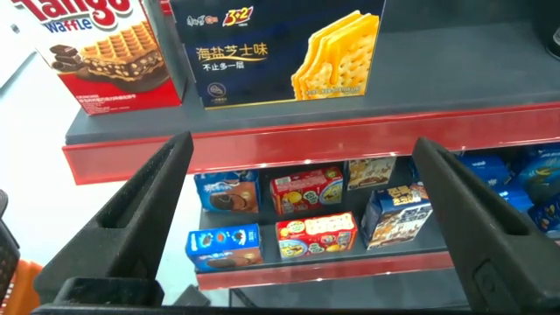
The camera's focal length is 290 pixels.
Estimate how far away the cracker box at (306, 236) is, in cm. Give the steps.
Real size ~ 14.3 cm
Edges: (278, 241), (356, 230)
Size in pixels = sqrt((356 - 278)**2 + (241 - 230)**2) = 79 px
Depth = focal length * real size / size in pixels = 290 * 14.3 / 79 = 52.5 cm
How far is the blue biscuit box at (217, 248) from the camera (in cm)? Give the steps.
Real size ~ 12.8 cm
Edges: (187, 253), (260, 243)
Size in pixels = sqrt((260 - 187)**2 + (253 - 243)**2) = 74 px
Depth = focal length * real size / size in pixels = 290 * 12.8 / 74 = 50.2 cm
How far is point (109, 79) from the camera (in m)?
0.247
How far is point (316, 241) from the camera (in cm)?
53.5
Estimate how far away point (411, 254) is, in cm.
55.8
